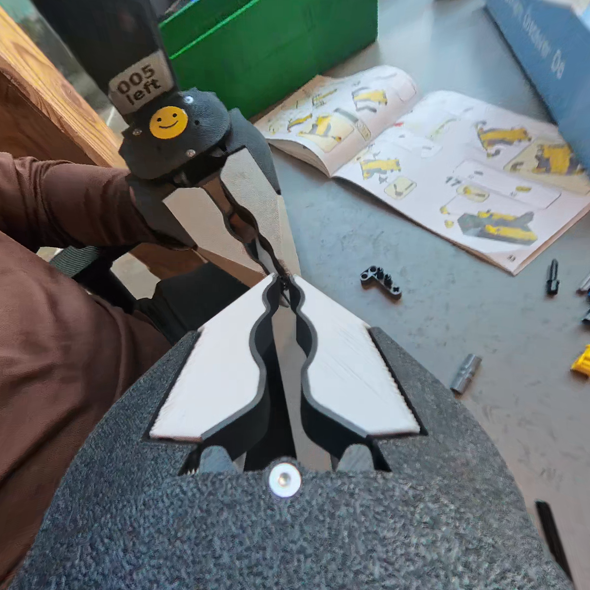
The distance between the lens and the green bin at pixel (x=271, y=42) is 34.9cm.
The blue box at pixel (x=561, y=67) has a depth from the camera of 20.8cm.
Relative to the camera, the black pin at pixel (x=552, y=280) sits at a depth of 16.6cm.
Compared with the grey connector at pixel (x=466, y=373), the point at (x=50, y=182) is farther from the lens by 17.0cm.
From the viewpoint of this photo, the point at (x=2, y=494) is 18.2cm away.
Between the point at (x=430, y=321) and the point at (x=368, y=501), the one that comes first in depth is the point at (x=368, y=501).
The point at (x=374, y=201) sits 24.9cm from the camera.
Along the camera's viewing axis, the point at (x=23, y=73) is 53.7cm out.
